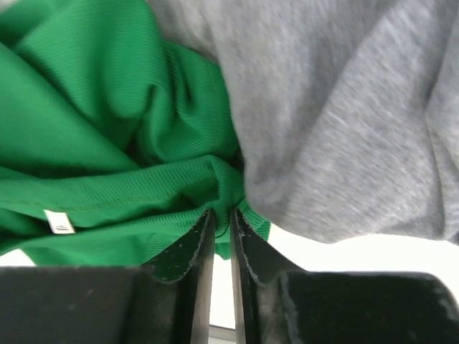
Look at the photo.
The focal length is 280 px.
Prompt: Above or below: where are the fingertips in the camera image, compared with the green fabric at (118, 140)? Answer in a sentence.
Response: The fingertips appear below the green fabric at (118, 140) in the camera image.

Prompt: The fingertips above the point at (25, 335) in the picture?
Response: Yes.

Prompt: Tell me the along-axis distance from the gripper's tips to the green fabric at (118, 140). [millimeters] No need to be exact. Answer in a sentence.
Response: It's 32 millimetres.

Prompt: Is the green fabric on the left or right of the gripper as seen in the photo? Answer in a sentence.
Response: I'm going with left.

